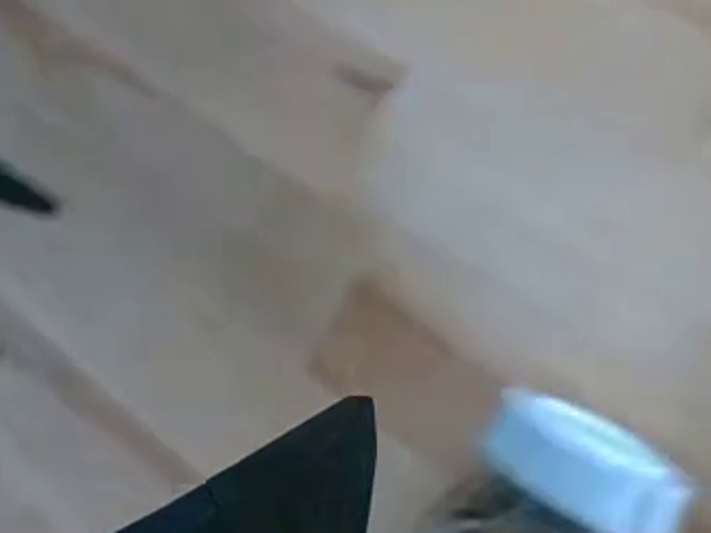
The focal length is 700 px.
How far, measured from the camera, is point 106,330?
23.4cm

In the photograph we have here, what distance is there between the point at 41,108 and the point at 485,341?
178mm

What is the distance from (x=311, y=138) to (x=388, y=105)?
0.083 feet

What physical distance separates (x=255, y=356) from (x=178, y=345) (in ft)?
0.088

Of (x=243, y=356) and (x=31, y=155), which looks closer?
(x=243, y=356)

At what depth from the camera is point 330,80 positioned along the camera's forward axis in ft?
0.695

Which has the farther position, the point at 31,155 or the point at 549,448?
the point at 31,155

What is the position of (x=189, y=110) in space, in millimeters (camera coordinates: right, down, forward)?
(-50, -48, 233)

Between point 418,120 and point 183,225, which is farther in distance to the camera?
point 183,225

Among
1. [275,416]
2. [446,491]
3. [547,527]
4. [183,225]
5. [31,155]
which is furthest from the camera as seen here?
[31,155]

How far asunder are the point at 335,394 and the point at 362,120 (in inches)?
3.08

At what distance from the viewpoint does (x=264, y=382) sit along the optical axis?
0.206 metres

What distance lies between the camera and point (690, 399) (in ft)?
0.503

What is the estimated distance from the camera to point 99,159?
0.811ft

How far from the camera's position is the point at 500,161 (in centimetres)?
18.5

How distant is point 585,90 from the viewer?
0.581ft

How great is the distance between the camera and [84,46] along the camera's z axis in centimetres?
25.9

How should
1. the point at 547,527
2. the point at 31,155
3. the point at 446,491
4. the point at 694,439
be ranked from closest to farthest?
the point at 547,527, the point at 694,439, the point at 446,491, the point at 31,155

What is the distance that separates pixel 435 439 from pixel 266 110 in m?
0.111

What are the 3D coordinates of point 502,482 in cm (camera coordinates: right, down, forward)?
(2.9, 4.4, 13.5)

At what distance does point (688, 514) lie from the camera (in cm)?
14.9

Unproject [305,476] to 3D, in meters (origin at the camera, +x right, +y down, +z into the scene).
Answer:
(-0.005, 0.024, 0.079)

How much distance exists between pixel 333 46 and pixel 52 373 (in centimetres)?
13.7
